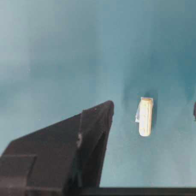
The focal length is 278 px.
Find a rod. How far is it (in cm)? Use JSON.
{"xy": [145, 116], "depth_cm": 15.3}
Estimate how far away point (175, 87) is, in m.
0.16
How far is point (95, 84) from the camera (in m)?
0.15
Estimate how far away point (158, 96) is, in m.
0.16
